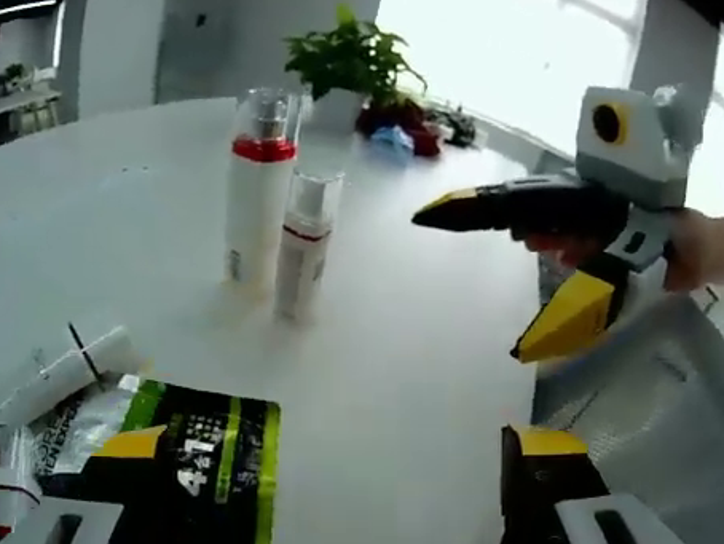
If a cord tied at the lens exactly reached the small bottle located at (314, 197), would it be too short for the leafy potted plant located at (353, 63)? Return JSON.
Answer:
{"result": "yes"}
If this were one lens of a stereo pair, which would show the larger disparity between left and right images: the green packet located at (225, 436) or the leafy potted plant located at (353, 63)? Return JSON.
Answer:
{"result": "the green packet"}
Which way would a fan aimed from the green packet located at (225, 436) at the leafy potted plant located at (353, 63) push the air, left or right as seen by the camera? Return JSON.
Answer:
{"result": "right"}
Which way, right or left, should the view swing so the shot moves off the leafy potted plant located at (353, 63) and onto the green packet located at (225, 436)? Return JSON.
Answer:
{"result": "left"}
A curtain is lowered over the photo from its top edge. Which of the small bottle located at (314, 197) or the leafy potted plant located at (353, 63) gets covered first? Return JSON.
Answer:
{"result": "the leafy potted plant"}
